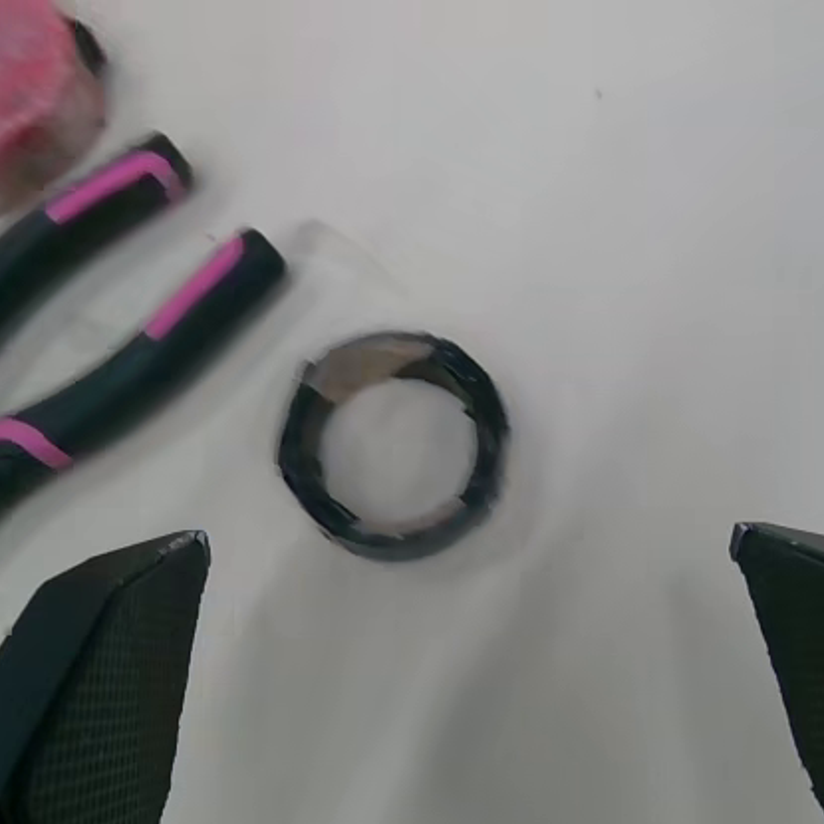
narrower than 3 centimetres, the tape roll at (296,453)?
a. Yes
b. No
b. No
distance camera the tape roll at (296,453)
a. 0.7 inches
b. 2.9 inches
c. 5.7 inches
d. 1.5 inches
c. 5.7 inches
